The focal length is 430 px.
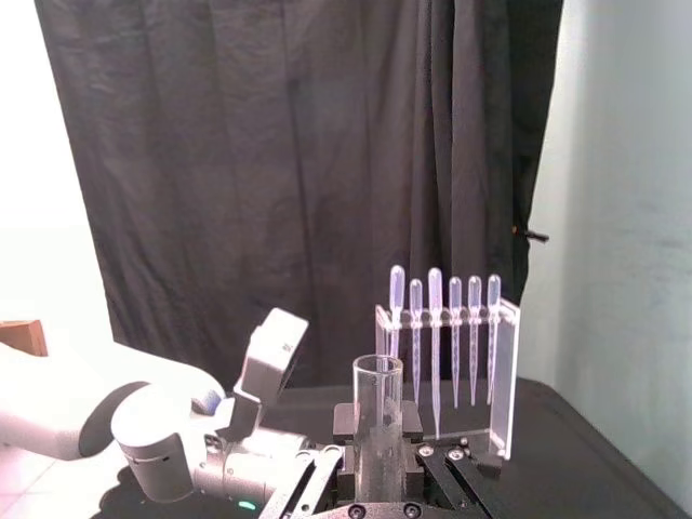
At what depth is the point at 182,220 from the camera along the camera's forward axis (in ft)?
3.916

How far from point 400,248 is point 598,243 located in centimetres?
46.7

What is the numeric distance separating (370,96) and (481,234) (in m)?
0.489

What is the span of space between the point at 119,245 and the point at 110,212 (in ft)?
0.325

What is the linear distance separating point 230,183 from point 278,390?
0.988m

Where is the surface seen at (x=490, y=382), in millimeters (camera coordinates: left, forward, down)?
(-177, 528, 148)

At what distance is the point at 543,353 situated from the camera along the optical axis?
128.3 cm

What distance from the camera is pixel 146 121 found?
1.149 metres

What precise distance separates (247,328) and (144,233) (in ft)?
1.322

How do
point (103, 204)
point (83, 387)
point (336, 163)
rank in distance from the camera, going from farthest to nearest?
point (103, 204), point (336, 163), point (83, 387)

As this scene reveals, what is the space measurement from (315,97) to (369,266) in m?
0.455

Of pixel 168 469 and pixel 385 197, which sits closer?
pixel 168 469

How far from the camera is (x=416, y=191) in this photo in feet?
3.096

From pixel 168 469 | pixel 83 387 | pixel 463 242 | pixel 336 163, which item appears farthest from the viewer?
pixel 336 163

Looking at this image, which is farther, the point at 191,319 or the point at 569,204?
the point at 191,319

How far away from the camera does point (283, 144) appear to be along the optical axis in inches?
43.60

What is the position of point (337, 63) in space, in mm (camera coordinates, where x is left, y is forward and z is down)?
(26, 1046, -494)

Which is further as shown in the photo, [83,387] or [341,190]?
[341,190]

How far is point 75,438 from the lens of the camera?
0.338 metres

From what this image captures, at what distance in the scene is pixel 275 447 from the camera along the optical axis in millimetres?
322

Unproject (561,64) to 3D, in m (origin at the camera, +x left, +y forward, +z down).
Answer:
(-0.566, 1.117, -0.528)

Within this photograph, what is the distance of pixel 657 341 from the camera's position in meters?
0.818

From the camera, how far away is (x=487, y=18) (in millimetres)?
740
